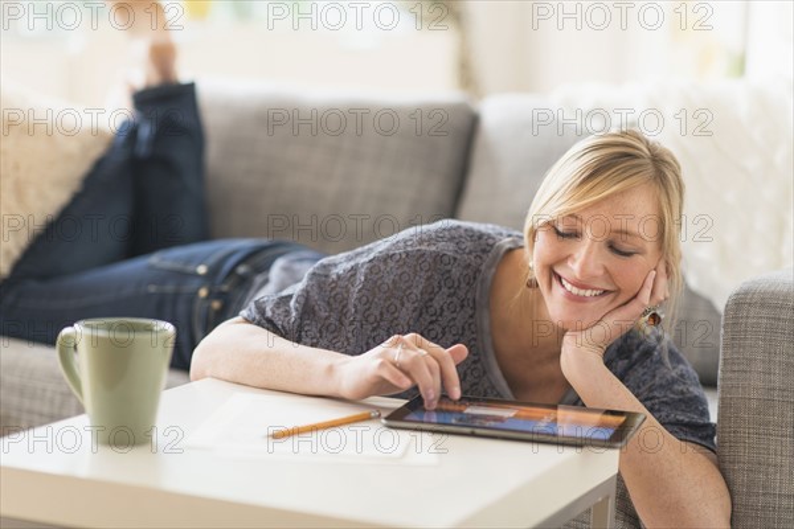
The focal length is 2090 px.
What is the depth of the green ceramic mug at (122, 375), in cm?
191.2
